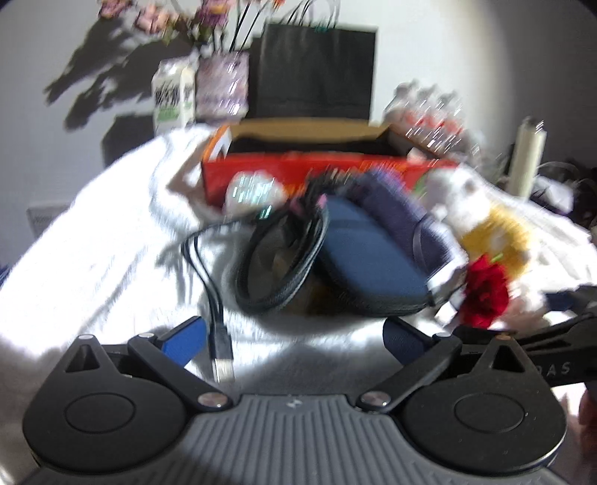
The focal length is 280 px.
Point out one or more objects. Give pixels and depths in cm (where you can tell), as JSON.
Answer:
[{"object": "navy zip case", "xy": [369, 257], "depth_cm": 16.4}, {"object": "braided cable coil", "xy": [284, 257]}, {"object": "purple pouch", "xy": [396, 209], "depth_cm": 20.3}]

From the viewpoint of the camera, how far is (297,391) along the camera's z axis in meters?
0.14

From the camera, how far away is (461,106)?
0.60 m

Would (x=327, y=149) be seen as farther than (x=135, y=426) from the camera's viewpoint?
Yes

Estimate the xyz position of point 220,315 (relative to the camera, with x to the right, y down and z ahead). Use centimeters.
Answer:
(-4.7, 4.0, 16.6)

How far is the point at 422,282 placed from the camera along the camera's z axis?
163 mm

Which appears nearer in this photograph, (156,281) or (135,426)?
(135,426)

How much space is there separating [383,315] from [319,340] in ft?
0.17

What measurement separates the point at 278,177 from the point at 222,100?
34.9 centimetres

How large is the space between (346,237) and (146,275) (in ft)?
0.48

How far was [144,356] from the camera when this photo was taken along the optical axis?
0.243ft

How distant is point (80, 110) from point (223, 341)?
0.90 metres

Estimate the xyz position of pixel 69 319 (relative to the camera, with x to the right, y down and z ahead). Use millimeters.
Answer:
(-178, 55, 159)

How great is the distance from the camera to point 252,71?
0.53 m

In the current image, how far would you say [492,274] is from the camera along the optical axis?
16.3cm

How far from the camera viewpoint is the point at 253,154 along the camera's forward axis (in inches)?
17.31

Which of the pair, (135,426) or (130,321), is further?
(130,321)

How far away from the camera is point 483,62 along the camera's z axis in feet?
1.75
